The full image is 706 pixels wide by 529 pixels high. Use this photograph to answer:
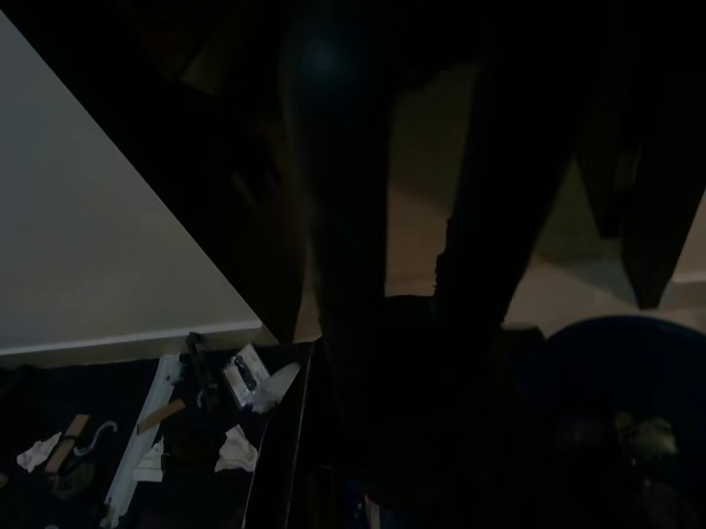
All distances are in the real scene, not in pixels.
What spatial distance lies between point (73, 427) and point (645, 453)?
3.964ft

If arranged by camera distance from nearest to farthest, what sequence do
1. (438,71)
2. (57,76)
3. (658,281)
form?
(438,71) → (57,76) → (658,281)

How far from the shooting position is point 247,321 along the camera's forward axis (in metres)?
1.016

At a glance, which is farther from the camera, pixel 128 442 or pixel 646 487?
pixel 128 442

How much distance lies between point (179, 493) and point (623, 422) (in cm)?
83.2

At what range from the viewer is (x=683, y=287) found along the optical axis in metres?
0.799

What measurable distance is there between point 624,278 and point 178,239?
2.936 feet

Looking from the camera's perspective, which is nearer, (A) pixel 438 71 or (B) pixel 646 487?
(A) pixel 438 71

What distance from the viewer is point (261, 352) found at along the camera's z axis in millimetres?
1059

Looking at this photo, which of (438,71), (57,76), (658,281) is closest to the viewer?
(438,71)

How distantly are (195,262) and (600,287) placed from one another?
824 mm

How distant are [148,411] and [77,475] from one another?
0.600ft

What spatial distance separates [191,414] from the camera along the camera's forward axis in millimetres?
1010

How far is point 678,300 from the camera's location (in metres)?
0.823

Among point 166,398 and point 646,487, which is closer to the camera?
point 646,487

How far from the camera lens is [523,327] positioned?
0.908 metres

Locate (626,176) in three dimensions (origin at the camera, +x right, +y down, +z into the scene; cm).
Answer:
(51.9, -16.1, 83.4)

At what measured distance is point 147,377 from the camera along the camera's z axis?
3.699ft

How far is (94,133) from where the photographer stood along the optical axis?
66.0 centimetres

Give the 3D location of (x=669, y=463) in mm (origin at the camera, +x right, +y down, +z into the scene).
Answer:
(481, 304, 671)

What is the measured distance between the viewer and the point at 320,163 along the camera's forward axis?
3.9cm

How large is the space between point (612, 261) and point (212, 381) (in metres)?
0.925

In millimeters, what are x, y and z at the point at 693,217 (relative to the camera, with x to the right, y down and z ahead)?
(522, -68, 674)
